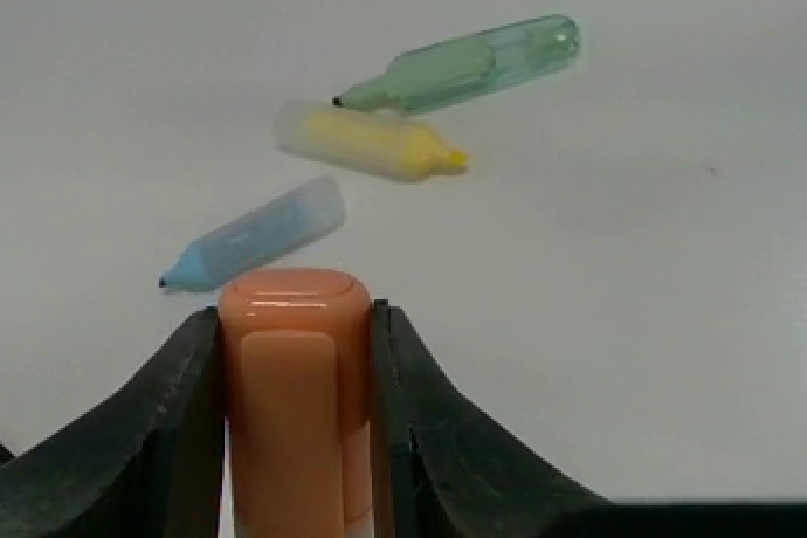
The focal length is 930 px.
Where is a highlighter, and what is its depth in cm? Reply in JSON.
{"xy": [293, 321], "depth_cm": 13.5}
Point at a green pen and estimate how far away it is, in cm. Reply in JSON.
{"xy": [464, 66], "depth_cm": 40.2}
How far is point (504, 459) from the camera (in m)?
0.087
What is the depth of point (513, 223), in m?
0.373
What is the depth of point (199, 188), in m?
0.472
